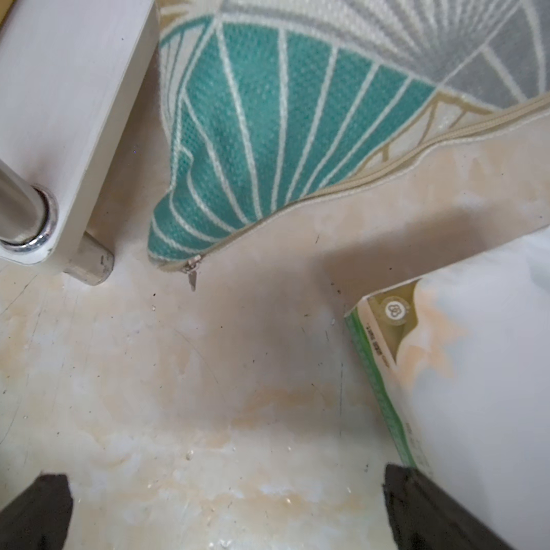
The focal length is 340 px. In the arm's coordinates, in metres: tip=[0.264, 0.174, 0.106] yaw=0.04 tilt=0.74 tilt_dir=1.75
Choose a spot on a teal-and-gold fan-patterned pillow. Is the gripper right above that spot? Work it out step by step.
Teal-and-gold fan-patterned pillow: pixel (261, 134)
Going straight down, the gripper lands at: (249, 453)
Offset right in the picture ≈ 0.012 m
Offset up in the picture ≈ 0.094 m
Picture right, in the arm's axes = (cos(yaw), sin(yaw)) = (cos(0.04), sin(0.04)) = (0.999, 0.040)
Picture up, in the arm's axes = (-sin(yaw), cos(yaw)) = (-0.040, 0.999)
Move = offset right * picture right + offset up * picture up = 0.012 * (0.999, 0.040) + 0.094 * (-0.040, 0.999) = (0.008, 0.094) m
Target = tip + move = (0.264, 0.174) + (0.008, 0.094) = (0.272, 0.268) m
Distance to move = sqrt(0.008^2 + 0.094^2) = 0.094 m
Lined up (within 0.02 m)? 0.094 >= 0.02, so no
